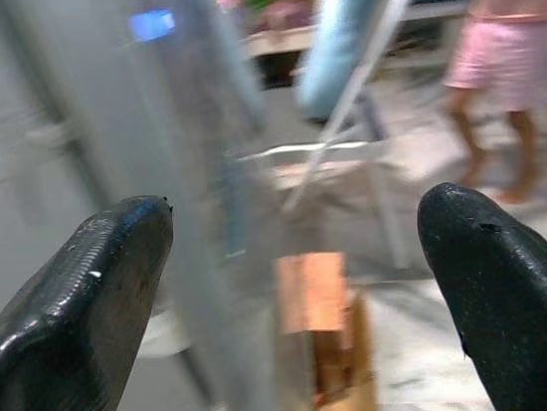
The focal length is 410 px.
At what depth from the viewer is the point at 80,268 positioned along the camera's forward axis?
2.53 inches

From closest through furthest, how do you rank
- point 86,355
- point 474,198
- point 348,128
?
point 86,355
point 474,198
point 348,128

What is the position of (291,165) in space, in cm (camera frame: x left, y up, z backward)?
(-4.1, 9.0, -90.1)

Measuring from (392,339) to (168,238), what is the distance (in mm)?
927

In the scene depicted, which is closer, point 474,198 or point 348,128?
point 474,198

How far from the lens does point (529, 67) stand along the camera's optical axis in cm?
95.0

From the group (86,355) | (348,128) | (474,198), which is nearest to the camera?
(86,355)

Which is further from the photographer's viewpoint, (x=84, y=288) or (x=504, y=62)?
(x=504, y=62)

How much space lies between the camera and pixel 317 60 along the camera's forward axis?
0.89m

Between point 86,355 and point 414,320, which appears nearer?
point 86,355

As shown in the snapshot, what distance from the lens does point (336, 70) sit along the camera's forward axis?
2.822 feet

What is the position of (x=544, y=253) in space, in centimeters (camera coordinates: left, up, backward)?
(-4.5, -0.8, -6.8)

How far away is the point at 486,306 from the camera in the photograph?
0.244 feet

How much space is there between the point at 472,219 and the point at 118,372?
0.07 m

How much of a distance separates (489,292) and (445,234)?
1.8 cm

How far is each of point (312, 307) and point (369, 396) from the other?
0.21 metres

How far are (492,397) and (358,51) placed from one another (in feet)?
2.79

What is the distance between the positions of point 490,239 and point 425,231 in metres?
0.03

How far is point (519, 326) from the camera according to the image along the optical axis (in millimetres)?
67

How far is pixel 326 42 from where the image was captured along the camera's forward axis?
0.87 meters

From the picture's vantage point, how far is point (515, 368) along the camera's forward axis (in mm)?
68

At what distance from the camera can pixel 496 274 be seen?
7.2 cm

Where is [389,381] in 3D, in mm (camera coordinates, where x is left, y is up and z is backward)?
(-245, -371, -861)
